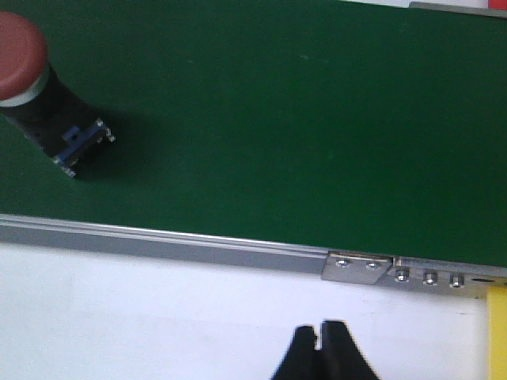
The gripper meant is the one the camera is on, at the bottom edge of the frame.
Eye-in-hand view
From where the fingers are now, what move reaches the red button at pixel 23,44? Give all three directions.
Move 10.9 cm left, 7.0 cm up and 9.1 cm forward.
